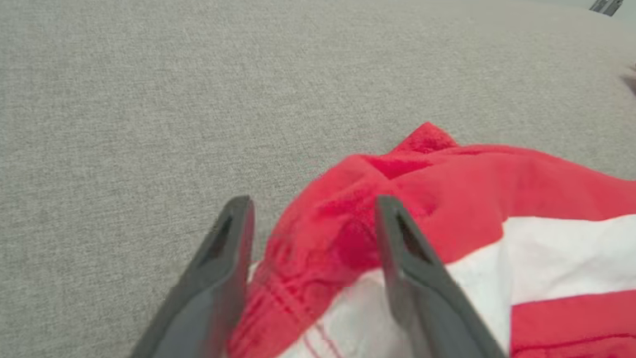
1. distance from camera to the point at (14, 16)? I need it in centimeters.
~23.9 centimetres
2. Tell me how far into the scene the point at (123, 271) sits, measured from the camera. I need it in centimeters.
~16.0 centimetres
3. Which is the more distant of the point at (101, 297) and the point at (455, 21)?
the point at (455, 21)
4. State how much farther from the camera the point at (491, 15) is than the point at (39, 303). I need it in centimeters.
~27.9 centimetres
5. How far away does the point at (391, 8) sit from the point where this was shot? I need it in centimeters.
~37.3 centimetres
